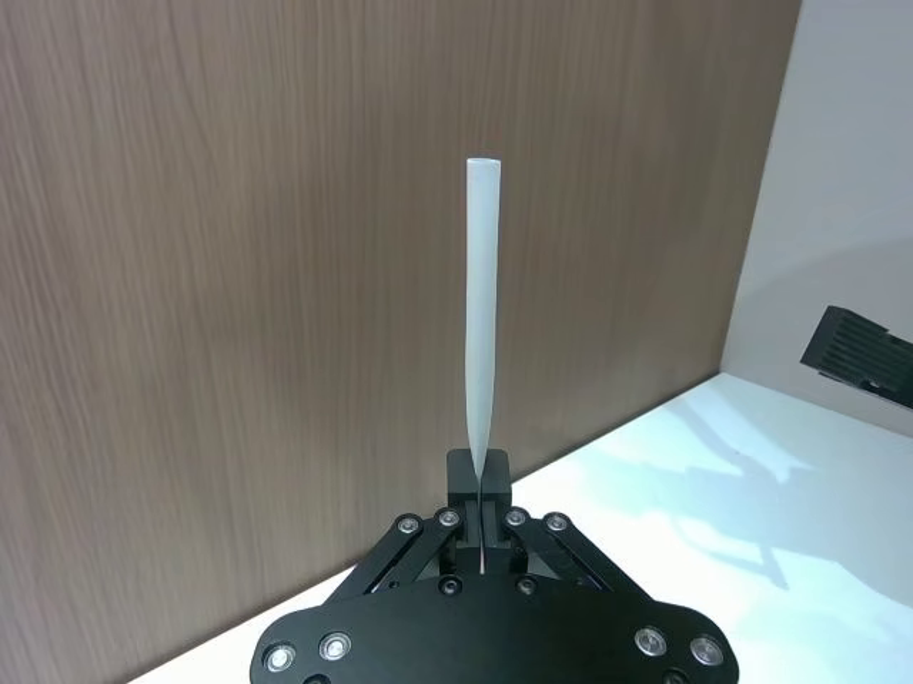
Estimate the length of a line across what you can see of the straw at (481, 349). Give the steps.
True span ~ 9.1 cm
Edge pixels: (480, 479), (483, 158)
Span in the image = sqrt((483 - 480)**2 + (479 - 158)**2) = 321 px
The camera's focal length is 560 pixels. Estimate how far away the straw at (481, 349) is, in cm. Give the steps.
Depth = focal length * true span / span in the image = 560 * 9.1 / 321 = 15.9 cm
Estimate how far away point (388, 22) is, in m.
0.311
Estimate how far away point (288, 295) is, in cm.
32.6
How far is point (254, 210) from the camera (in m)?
0.297
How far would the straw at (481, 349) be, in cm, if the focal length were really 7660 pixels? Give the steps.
Depth = focal length * true span / span in the image = 7660 * 9.1 / 321 = 217.2 cm
